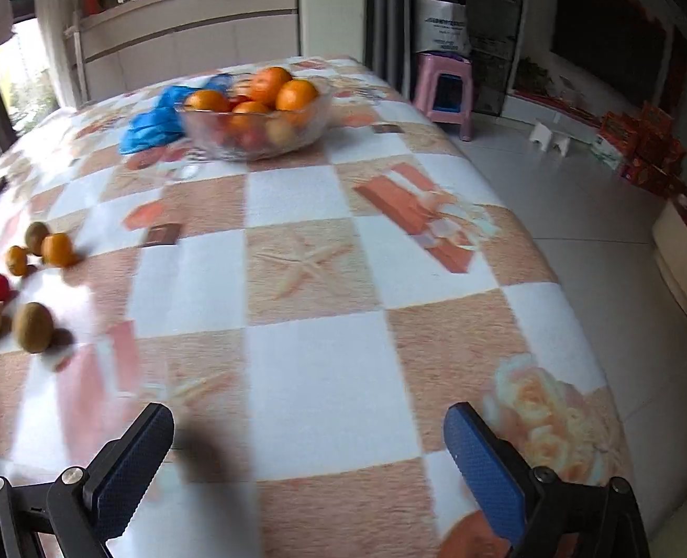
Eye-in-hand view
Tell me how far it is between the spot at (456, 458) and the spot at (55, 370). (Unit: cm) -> roughly 18.6 cm
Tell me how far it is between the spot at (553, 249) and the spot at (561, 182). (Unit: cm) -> roughly 74.5 cm
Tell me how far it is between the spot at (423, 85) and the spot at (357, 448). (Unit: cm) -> roughly 168.6 cm
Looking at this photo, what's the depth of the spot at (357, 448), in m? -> roughly 0.106 m
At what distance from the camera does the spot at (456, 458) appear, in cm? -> roughly 9.5 cm
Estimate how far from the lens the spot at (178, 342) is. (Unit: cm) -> roughly 12.8 cm
